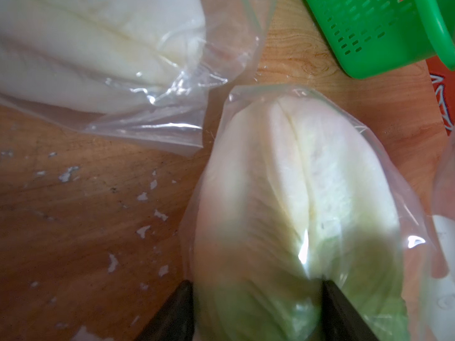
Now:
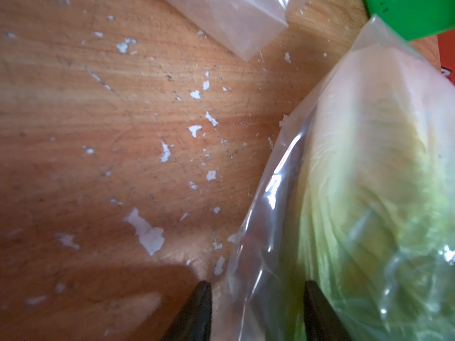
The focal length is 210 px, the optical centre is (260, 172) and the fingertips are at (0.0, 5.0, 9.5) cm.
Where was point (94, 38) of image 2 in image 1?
[36, 178]
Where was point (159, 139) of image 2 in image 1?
[105, 252]
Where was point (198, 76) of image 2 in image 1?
[145, 179]
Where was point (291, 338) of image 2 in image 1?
out of view
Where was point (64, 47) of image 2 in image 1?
[7, 196]
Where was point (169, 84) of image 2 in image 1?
[114, 196]
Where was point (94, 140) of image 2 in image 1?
[38, 272]
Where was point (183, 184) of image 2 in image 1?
[133, 288]
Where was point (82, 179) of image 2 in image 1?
[26, 313]
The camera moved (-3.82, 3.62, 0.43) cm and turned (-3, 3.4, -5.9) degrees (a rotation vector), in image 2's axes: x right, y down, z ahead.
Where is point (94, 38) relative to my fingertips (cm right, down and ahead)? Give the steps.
Match in image 1: (36, 178)
Lens distortion: small, but non-square pixels can throw off triangulation
Depth ≈ 8.1 cm
Right of the camera ≈ -6.4 cm
Down from the camera ≈ -4.9 cm
From the fingertips = (right, down, depth) - fingertips = (-6.4, -4.9, 8.1) - (0.0, 5.0, 9.5) = (-6.4, -9.9, -1.4) cm
Would closing now pinch that exact spot? no
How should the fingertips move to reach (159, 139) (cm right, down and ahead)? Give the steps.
Match in image 1: (105, 252)
Lens distortion: small, but non-square pixels can throw off triangulation
Depth ≈ 9.3 cm
Right of the camera = (x - centre x) × depth / focal length = (159 - 260) × 9.3 / 210 = -4.5 cm
Down from the camera = (y - centre y) × depth / focal length = (139 - 172) × 9.3 / 210 = -1.5 cm
From the fingertips = (right, down, depth) - fingertips = (-4.5, -1.5, 9.3) - (0.0, 5.0, 9.5) = (-4.5, -6.5, -0.2) cm
Would closing now pinch that exact spot? no
